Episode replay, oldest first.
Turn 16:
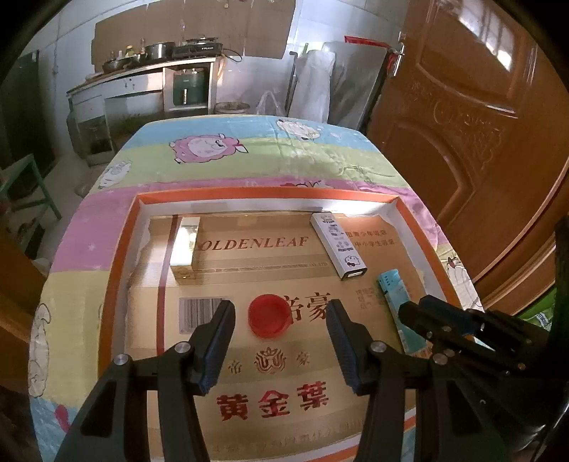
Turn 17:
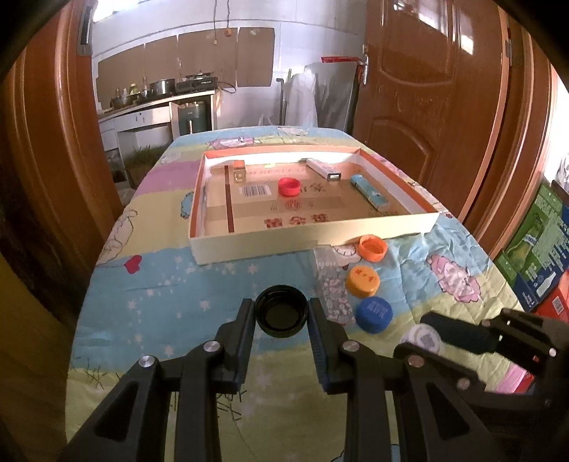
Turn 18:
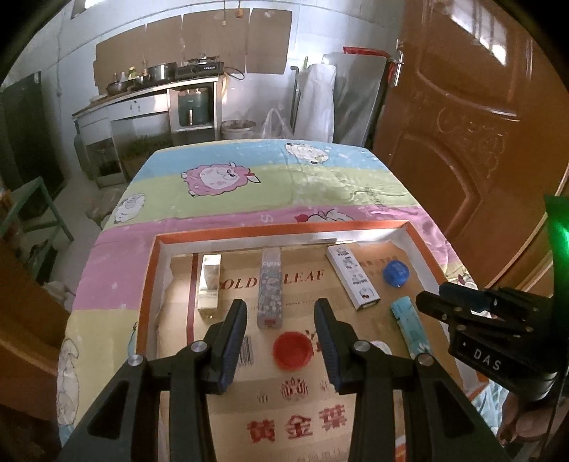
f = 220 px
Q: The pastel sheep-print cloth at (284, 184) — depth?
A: 32.8 centimetres
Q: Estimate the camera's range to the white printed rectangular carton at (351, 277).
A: 20.2 centimetres
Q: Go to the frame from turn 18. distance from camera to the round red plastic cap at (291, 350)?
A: 15.1 centimetres
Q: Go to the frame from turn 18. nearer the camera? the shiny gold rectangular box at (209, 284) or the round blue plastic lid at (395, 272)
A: The shiny gold rectangular box
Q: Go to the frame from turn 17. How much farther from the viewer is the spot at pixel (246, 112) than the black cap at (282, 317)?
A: 165.6 centimetres
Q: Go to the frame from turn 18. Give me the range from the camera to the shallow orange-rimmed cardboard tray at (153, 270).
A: 17.7 centimetres
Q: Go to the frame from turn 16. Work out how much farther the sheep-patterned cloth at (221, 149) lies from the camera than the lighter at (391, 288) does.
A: 12.8 centimetres
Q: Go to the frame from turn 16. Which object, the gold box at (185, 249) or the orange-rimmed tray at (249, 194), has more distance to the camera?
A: The orange-rimmed tray
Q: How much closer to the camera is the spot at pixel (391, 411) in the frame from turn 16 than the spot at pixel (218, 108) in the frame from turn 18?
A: 124.0 centimetres
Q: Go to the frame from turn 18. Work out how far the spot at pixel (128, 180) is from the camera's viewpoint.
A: 141.1 centimetres
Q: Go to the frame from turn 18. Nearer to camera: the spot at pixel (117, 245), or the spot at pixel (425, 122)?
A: The spot at pixel (117, 245)
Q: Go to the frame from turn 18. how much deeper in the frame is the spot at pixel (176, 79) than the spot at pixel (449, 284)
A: 79.5 centimetres
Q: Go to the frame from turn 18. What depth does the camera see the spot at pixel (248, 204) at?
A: 28.9 centimetres
